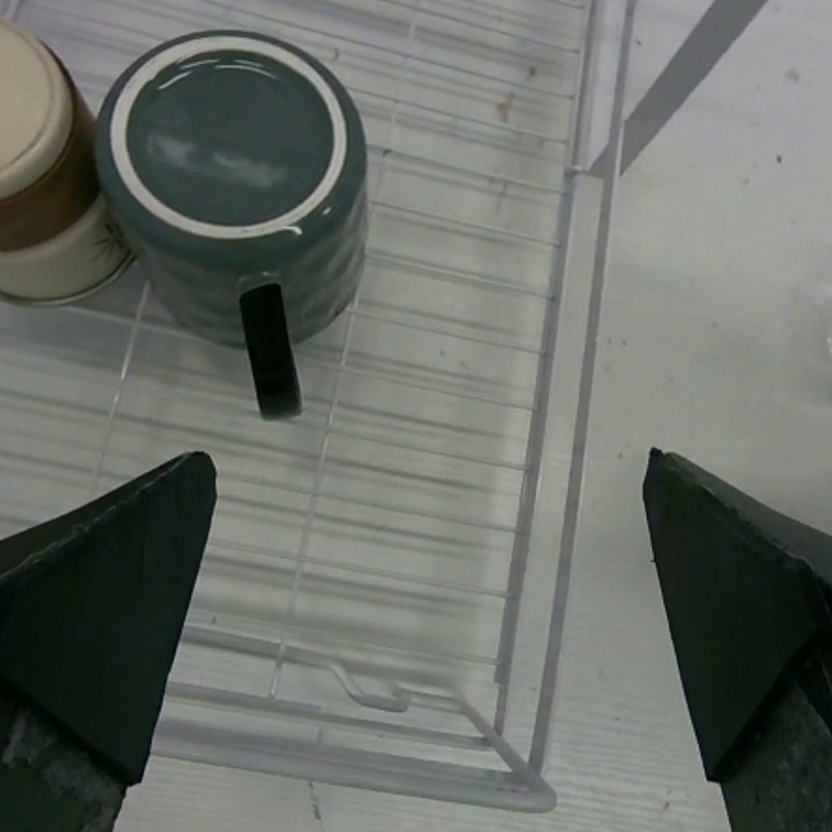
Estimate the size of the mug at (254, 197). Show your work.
Real size ≈ 11.3 cm
Edges: (170, 42), (324, 327)
Apparent size = sqrt((324 - 170)^2 + (327 - 42)^2) = 324 px
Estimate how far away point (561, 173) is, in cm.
39.8
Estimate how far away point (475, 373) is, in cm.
36.3
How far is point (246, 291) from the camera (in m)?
0.230
